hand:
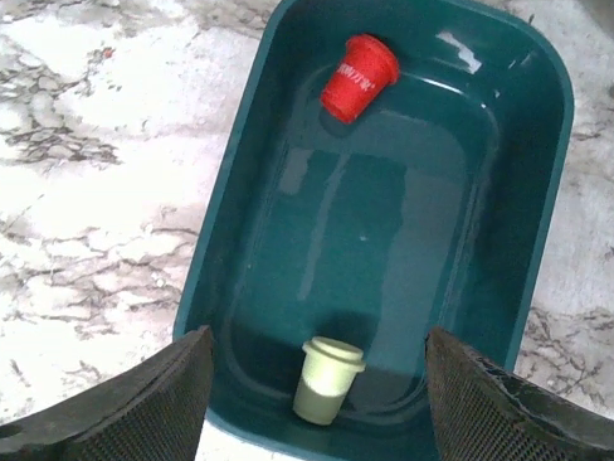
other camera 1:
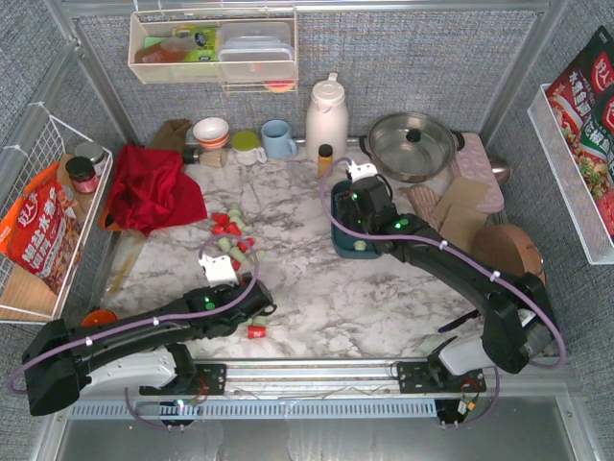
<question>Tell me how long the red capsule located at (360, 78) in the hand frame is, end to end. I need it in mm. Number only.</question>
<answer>49</answer>
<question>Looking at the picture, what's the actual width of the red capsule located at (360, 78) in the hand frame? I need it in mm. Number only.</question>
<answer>29</answer>
